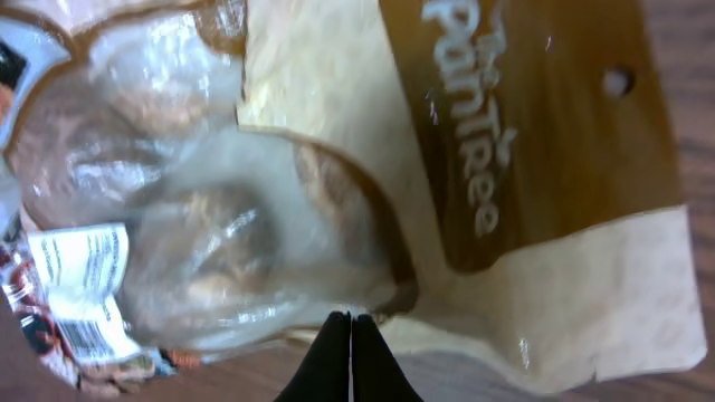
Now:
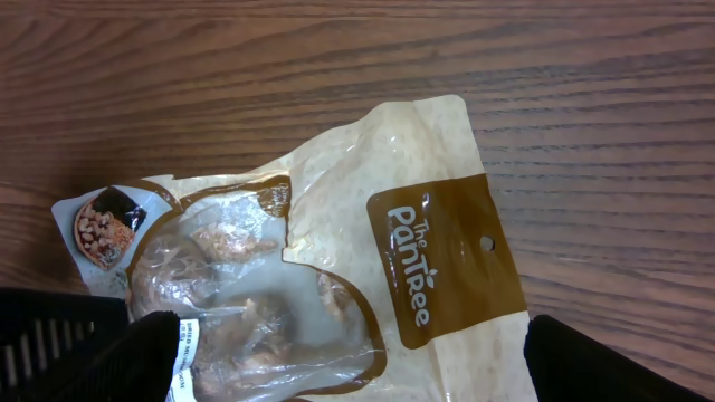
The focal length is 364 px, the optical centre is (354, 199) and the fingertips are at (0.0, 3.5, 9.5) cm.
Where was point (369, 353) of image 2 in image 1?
[386, 277]
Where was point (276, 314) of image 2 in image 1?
[233, 215]
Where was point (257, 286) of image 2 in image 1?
[209, 172]
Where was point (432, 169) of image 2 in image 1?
out of view
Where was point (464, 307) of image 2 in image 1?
[562, 199]
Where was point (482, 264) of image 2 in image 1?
[605, 118]
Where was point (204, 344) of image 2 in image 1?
[136, 260]
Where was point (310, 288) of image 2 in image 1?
[286, 171]
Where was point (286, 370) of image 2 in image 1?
[256, 299]
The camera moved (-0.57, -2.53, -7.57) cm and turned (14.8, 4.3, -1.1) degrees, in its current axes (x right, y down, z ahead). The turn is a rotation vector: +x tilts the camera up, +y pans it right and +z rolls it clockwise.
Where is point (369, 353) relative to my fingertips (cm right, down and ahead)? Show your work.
Match in image 1: (386, 277)
Lens distortion: small
With the camera's turn undone = (386, 277) rotated by (-14.8, -4.3, 1.1) degrees = (358, 384)
Parallax in y = 384 − 353 = 31 px
Pixels from centre = 384 − 199 = 185 px
Depth = (focal length × move down − pixels from centre × move ahead) / parallax = (364 × (-2.53) − 185 × (-7.57)) / 31 = (-920.92 − (-1400.45)) / 31 = 479.53 / 31 = 15.5 cm
Right of the camera = (x − centre x) × depth / focal length = (369 − 354) × 15.5 / 364 = 0.6 cm
Down from the camera = (y − centre y) × depth / focal length = (353 − 199) × 15.5 / 364 = 6.6 cm
From the fingertips = (right, down, depth) − fingertips = (0.6, 6.6, 15.5) − (0.0, 3.5, 9.5) = (0.6, 3.1, 6.0) cm
Between the fingers? no
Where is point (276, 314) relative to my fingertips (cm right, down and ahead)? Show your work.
Match in image 1: (233, 215)
Lens distortion: small
With the camera's turn undone = (233, 215) rotated by (-14.8, -4.3, 1.1) degrees = (194, 312)
Parallax in x = 194 − 276 = -82 px
Pixels from centre = 194 − 354 = -160 px
Depth = (focal length × move right − pixels from centre × move ahead) / parallax = (364 × (-0.57) − (-160) × (-7.57)) / (-82) = (-207.48 − 1211.2) / (-82) = -1418.68 / (-82) = 17.3 cm
Right of the camera = (x − centre x) × depth / focal length = (276 − 354) × 17.3 / 364 = -3.7 cm
Down from the camera = (y − centre y) × depth / focal length = (314 − 199) × 17.3 / 364 = 5.5 cm
From the fingertips = (right, down, depth) − fingertips = (-3.7, 5.5, 17.3) − (0.0, 3.5, 9.5) = (-3.7, 2.0, 7.8) cm
Between the fingers? no
